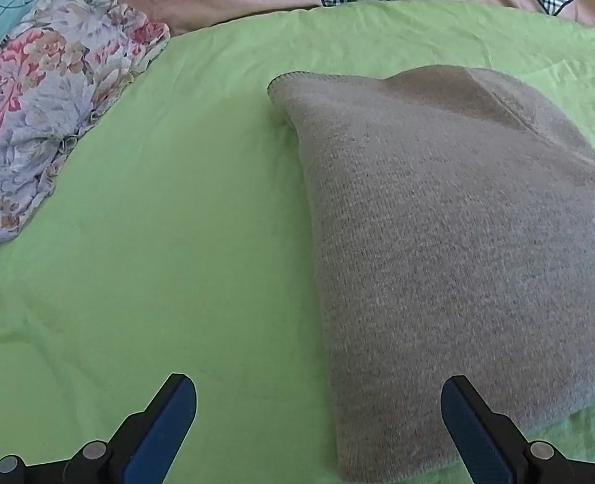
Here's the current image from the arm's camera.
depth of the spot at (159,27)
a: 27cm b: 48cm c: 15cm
b
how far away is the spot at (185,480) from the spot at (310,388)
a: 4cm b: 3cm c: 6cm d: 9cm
d
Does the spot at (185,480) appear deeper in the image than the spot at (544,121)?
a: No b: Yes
a
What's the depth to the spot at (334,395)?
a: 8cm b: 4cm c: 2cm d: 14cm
d
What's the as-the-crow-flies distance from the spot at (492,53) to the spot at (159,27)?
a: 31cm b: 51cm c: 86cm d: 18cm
b
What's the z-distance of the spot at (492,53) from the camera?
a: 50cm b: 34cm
b
